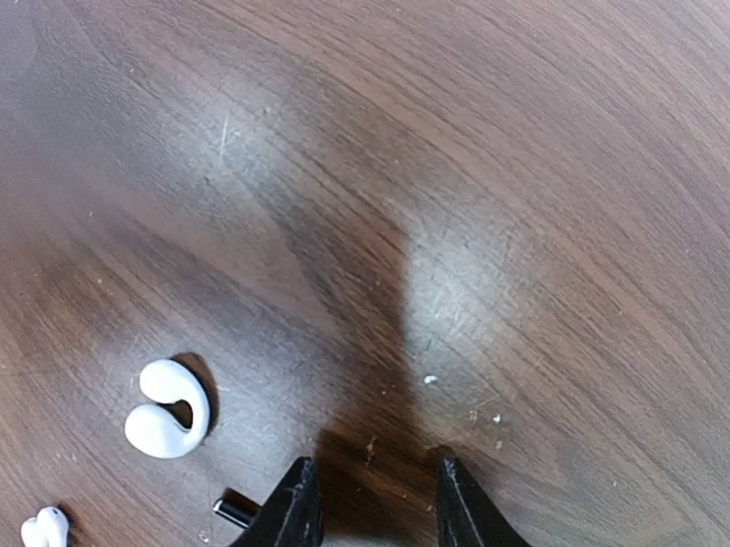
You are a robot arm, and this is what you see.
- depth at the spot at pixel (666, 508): 9cm
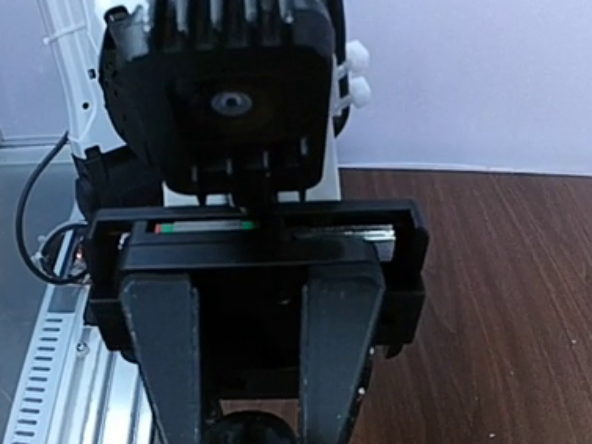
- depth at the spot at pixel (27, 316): 47cm
